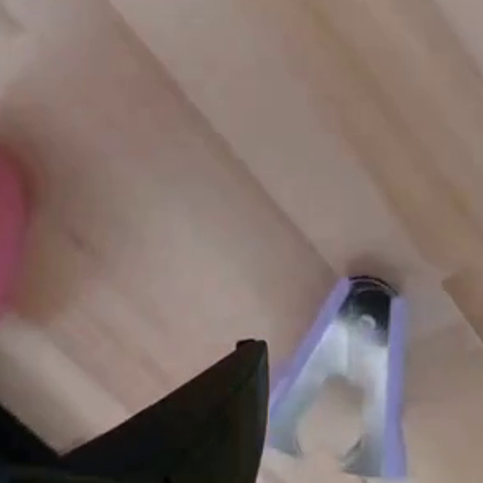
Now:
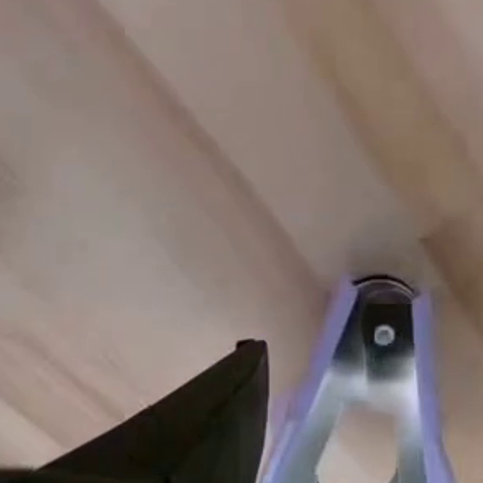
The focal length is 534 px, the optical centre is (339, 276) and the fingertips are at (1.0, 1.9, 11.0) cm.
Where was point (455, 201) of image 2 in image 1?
[464, 249]
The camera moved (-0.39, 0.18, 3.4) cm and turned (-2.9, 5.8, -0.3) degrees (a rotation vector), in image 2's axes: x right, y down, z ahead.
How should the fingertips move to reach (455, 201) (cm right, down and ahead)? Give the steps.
In image 1: (464, 249)
Lens distortion: small
With the camera's turn undone = (464, 249) rotated by (2.9, -5.8, 0.3) degrees = (409, 223)
Shift in x = 409 - 455 = -46 px
Pixels from centre = 409 - 339 = 70 px
Depth = (focal length * move right - pixels from centre * move ahead) / shift = (534 * (-0.39) - 70 * 3.4) / (-46) = (-208.26 - 238) / (-46) = -446.26 / (-46) = 9.7 cm
Right of the camera = (x - centre x) * depth / focal length = (455 - 339) * 9.7 / 534 = 2.1 cm
Down from the camera = (y - centre y) * depth / focal length = (201 - 276) * 9.7 / 534 = -1.4 cm
Offset = (right, down, depth) - fingertips = (2.1, -1.4, 9.7) - (1.0, 1.9, 11.0) = (1.1, -3.3, -1.3) cm
If I closed now, would that point be between the fingertips? no
